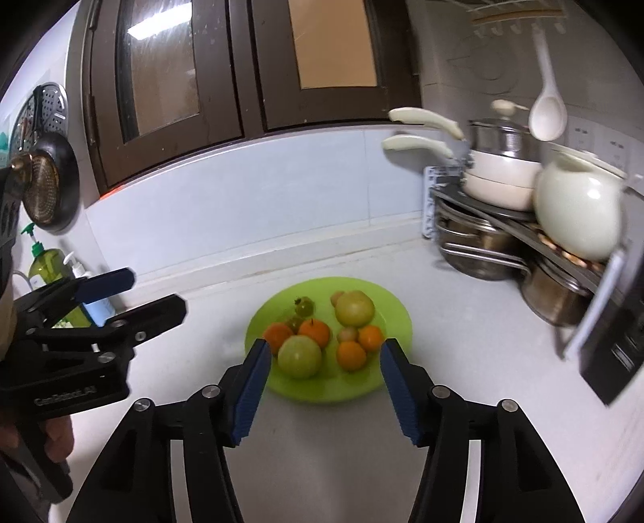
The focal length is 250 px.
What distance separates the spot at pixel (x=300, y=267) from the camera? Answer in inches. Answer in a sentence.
Looking through the camera, the spot at pixel (x=300, y=267) is about 19 inches away.
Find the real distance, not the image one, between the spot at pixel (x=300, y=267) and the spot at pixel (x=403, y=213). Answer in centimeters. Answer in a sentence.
The spot at pixel (x=300, y=267) and the spot at pixel (x=403, y=213) are 25 centimeters apart.
